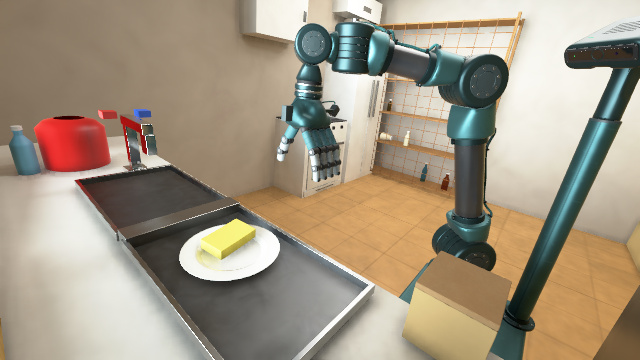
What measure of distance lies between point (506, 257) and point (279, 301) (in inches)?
106.01

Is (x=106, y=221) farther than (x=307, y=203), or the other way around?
(x=307, y=203)

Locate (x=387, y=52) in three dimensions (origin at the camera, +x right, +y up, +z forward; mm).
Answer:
(132, 249, 529)

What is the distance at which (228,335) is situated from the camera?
0.519m

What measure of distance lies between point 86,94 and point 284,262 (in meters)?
2.160

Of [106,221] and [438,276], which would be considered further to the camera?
[106,221]

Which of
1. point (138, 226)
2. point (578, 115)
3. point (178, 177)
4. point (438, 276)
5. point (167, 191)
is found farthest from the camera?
point (578, 115)

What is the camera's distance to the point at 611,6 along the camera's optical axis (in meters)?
2.685

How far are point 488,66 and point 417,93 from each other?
12.633 ft

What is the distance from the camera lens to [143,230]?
756mm

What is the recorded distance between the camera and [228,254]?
73.2 cm

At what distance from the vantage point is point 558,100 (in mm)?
3080

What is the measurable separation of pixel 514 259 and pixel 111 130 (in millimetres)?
3633

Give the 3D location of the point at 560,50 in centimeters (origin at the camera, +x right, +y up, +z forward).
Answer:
(264.8, 142.6, 298.4)

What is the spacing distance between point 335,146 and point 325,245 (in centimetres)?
196.7

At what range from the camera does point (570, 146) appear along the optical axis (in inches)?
121.95

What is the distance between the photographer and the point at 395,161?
453.3cm

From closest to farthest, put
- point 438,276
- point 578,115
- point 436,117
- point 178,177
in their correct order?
1. point 438,276
2. point 178,177
3. point 578,115
4. point 436,117

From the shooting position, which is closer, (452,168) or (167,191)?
(167,191)

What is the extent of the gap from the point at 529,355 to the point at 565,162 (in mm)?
2576

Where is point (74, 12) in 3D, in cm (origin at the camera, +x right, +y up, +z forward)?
(-161.5, 110.2, 178.3)

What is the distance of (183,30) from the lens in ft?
7.532

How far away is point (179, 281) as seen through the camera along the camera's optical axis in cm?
63.7
